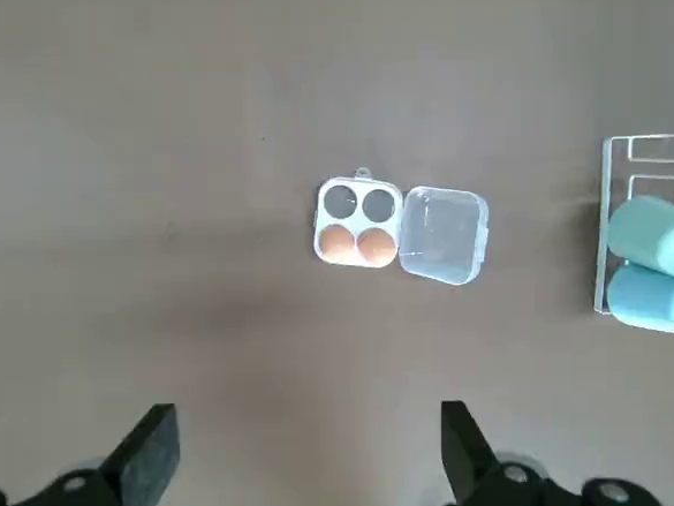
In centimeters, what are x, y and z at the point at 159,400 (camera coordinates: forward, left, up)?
(60.7, 24.1, -20.1)

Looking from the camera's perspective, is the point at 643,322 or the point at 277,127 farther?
the point at 277,127

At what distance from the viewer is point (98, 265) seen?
0.578 m

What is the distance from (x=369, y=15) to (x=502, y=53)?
0.171 m

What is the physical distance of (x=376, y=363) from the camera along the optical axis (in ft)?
1.976

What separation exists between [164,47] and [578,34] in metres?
0.508

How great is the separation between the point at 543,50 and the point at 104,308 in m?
0.649

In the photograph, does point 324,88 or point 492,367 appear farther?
point 492,367

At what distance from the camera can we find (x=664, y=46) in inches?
21.39

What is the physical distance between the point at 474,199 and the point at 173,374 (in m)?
0.448

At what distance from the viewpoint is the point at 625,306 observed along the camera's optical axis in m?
0.451

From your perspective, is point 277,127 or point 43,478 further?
point 43,478

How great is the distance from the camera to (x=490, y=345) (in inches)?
23.68

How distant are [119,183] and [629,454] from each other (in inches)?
31.04

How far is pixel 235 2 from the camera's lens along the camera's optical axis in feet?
1.738

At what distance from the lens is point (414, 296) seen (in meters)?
0.590

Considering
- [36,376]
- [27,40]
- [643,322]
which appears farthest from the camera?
[36,376]

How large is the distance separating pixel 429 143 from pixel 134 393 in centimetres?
51.3

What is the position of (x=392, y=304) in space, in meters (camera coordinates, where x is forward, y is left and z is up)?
(0.591, -0.073, -0.068)

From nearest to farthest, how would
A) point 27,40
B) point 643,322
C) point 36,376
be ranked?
point 643,322 → point 27,40 → point 36,376

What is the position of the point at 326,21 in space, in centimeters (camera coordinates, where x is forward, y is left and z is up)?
(53.5, 1.3, 28.1)

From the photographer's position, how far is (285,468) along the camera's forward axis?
0.626 m

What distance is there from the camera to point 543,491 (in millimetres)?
93
